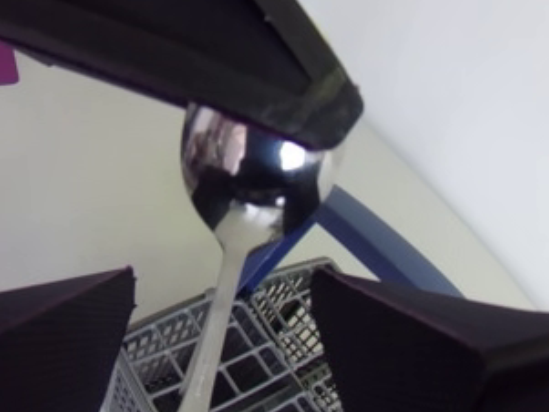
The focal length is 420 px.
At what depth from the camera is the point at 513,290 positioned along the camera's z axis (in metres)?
0.534

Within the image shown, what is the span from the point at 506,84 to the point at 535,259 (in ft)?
0.866

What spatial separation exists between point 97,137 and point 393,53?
0.503 meters

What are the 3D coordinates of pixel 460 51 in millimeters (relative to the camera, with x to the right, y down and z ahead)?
(296, -231, 570)

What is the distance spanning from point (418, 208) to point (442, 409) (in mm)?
556

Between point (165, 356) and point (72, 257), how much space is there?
187mm

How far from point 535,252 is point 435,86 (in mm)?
308

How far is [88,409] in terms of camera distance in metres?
0.084

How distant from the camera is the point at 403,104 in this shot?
671 millimetres

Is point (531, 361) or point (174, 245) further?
point (174, 245)

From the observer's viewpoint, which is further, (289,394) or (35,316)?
(289,394)

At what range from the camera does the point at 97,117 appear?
46.0 cm

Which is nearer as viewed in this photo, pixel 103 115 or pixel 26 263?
pixel 26 263

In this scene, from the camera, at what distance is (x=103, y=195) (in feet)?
1.252

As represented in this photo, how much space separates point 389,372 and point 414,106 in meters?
0.648

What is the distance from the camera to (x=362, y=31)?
2.285 ft

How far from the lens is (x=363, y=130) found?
2.297ft

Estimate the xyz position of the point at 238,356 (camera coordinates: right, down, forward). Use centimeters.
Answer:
(-1.6, 7.3, 19.1)

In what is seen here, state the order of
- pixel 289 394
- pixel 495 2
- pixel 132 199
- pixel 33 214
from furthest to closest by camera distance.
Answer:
1. pixel 495 2
2. pixel 132 199
3. pixel 33 214
4. pixel 289 394

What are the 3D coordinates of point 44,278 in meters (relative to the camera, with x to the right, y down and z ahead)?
(-0.183, 0.062, 0.296)

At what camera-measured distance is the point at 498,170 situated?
0.568 metres

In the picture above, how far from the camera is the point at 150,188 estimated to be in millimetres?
413

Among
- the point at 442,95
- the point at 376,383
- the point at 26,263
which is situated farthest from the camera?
the point at 442,95
